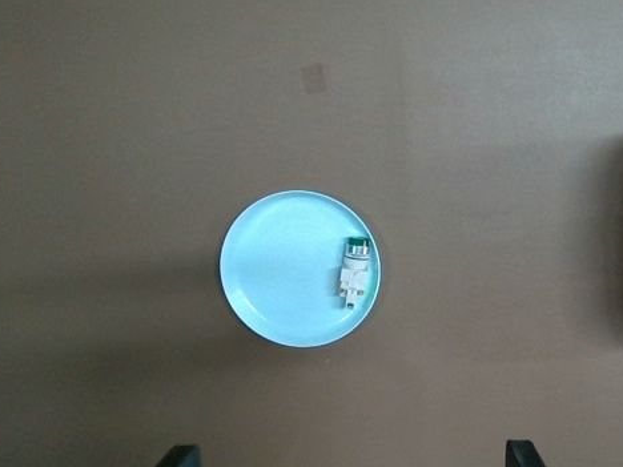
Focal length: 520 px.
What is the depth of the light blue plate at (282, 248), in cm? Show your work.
Real size ≈ 18.6 cm
Opposite edges: (220, 268), (380, 268)
Size in pixels = 380 - 220 = 160 px
Distance from the camera = focal length * real size / size in pixels = 520 * 18.6 / 160 = 60.5 cm
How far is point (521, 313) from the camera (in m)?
0.621
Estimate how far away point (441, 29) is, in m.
0.558
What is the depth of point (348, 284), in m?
0.578
